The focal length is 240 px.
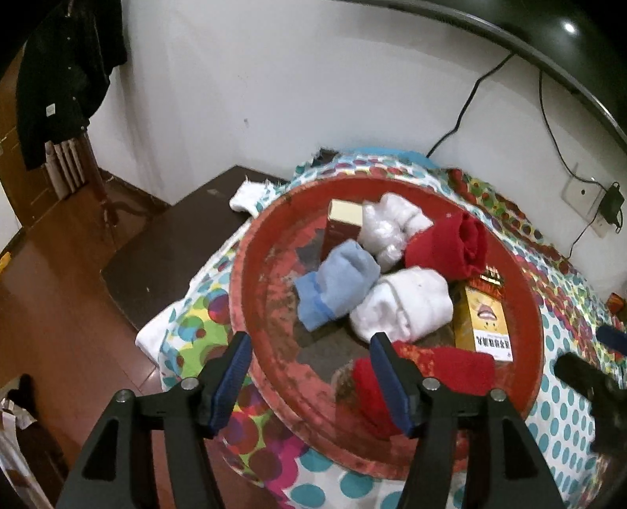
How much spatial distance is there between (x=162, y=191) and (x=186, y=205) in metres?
0.74

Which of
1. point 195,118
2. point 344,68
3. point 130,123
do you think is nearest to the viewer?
point 344,68

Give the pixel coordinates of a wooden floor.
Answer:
[58,298]

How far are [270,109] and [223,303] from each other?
497 millimetres

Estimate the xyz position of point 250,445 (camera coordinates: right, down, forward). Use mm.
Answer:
(-43, 129, 123)

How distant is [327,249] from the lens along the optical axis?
0.21 metres

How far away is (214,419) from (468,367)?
150 millimetres

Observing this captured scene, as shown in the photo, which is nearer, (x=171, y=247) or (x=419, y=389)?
(x=419, y=389)

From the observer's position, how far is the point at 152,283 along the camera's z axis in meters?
0.36

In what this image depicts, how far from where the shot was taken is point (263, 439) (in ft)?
0.42

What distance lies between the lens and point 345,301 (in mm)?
161

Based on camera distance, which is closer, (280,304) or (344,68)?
(280,304)

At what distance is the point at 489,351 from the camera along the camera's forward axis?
15.3 cm

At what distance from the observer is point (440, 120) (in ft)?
1.13

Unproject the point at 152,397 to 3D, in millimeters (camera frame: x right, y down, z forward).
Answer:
(-57, 50, 61)

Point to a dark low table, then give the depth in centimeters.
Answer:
(176,251), 42.0 centimeters

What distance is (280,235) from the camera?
0.818ft

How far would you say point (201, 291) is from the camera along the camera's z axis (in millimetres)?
225

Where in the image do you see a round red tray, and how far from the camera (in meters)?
(251, 282), 0.201 meters

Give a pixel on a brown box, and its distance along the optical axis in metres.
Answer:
[342, 227], 0.193 metres

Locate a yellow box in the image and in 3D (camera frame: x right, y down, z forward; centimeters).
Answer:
[484,318], at (15.7, 5.5, 17.5)

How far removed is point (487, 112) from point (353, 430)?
19.18 inches
